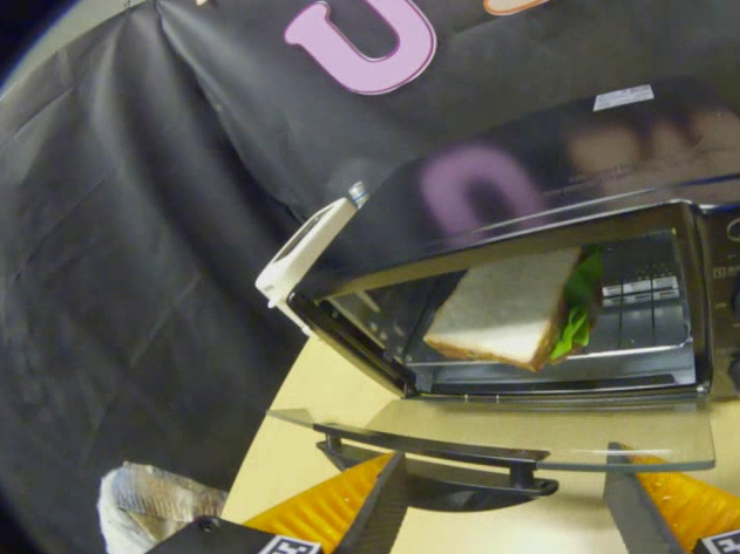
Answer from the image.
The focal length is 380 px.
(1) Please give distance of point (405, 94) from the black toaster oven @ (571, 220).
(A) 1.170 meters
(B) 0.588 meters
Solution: B
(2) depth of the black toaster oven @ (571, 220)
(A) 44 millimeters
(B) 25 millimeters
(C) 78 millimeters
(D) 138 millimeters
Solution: D
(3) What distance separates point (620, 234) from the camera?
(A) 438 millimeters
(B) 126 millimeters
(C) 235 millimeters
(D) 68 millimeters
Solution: B
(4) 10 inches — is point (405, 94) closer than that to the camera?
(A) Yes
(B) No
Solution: B
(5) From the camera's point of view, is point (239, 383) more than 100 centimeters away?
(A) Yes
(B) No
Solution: B
